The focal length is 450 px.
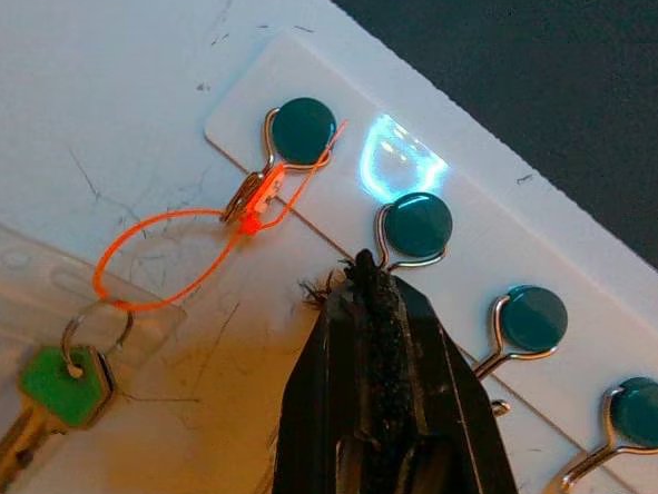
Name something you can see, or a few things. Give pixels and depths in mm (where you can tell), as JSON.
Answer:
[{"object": "white rack", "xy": [241, 106], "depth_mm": 137}, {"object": "orange cord", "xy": [153, 234]}, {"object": "green-headed key", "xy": [62, 378], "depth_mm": 128}]

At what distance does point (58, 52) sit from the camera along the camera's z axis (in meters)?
0.139

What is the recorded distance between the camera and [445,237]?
0.135 metres

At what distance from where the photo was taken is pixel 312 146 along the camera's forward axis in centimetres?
13.4

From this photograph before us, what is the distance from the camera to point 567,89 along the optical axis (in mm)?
147

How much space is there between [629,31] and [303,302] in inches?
5.50

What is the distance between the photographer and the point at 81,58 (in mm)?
139

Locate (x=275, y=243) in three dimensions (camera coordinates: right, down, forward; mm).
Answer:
(-16, -1, 137)

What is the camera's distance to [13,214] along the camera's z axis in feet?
0.448

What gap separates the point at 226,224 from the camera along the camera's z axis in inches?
5.38

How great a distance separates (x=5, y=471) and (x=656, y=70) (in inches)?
9.27

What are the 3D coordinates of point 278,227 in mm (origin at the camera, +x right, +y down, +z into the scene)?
(-15, -6, 137)

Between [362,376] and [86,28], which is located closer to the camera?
[362,376]

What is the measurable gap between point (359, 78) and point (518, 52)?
0.054m

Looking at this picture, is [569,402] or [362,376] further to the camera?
[569,402]

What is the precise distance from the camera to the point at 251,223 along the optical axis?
132 mm

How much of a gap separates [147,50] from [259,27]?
0.036m
